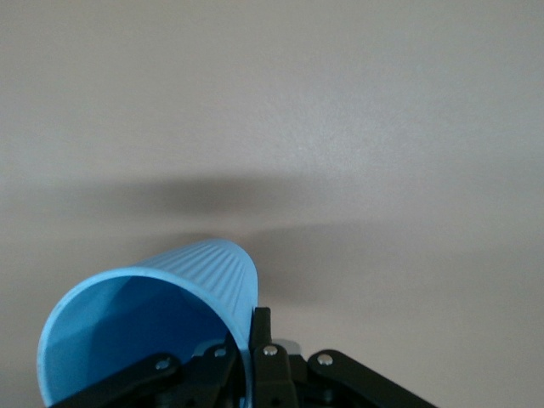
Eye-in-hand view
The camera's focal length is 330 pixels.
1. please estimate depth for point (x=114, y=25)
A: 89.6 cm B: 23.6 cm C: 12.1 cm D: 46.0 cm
B
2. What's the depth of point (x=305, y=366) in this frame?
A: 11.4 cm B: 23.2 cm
A
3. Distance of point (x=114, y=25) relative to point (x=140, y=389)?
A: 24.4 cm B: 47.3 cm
A
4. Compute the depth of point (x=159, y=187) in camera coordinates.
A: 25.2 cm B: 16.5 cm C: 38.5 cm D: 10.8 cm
A
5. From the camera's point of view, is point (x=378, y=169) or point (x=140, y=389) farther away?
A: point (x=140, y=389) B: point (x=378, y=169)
B
